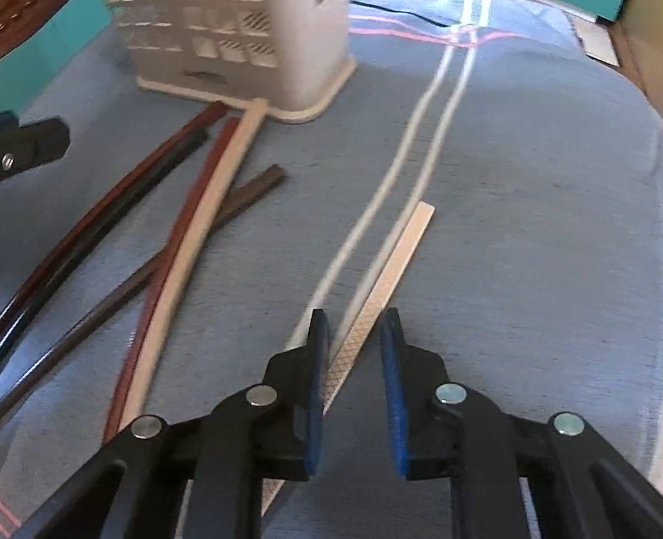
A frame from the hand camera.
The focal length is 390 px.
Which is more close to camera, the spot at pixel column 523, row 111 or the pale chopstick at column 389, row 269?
The pale chopstick at column 389, row 269
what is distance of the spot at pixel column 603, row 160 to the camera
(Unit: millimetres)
143 millimetres
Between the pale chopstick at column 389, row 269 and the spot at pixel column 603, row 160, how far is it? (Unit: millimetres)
117 millimetres
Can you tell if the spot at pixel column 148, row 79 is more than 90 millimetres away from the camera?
Yes
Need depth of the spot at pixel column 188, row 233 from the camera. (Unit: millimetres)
142 millimetres
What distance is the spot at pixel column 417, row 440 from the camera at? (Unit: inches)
2.7 inches
